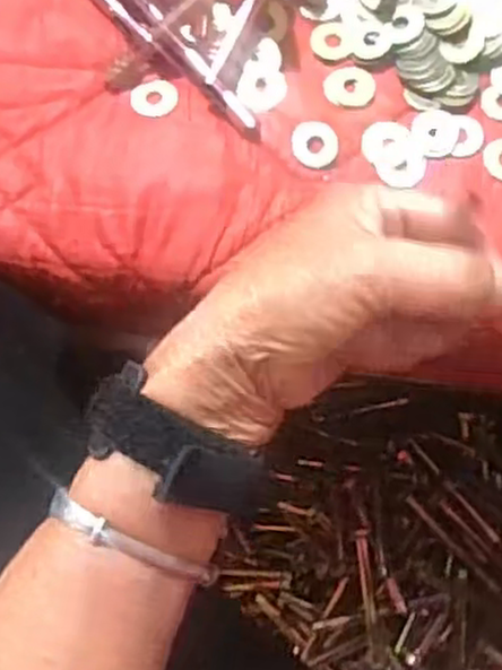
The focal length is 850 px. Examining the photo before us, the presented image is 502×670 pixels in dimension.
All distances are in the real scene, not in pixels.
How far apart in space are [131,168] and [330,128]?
0.095 metres

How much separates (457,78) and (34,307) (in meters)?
0.227

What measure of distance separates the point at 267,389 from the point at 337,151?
0.142 meters

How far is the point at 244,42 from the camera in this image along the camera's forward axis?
0.406 metres

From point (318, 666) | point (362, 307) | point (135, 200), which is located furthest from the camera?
point (318, 666)

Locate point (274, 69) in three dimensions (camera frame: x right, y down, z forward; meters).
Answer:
(0.011, -0.128, 0.406)

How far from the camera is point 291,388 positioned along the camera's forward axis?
1.040ft

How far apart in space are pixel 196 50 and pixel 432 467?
37.8 cm

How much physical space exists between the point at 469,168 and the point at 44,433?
23.1cm

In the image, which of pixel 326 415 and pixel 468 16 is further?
pixel 326 415

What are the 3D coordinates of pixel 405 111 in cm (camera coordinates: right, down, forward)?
(7.4, -10.8, 40.1)

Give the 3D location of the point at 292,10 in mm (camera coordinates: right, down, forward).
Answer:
(20, -159, 411)

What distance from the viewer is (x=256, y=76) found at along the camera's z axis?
0.404m

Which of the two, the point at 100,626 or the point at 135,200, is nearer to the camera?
the point at 100,626

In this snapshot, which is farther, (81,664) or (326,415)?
(326,415)

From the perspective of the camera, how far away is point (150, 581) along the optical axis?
307mm

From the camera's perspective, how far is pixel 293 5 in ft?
1.348

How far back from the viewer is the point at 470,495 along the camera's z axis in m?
0.654

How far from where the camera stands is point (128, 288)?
39.3 centimetres

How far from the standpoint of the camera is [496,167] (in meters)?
0.391

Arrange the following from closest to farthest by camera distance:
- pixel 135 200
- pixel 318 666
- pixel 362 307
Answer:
1. pixel 362 307
2. pixel 135 200
3. pixel 318 666

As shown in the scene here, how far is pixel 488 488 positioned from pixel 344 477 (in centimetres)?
11.4

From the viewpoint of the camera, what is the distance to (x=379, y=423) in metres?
0.679
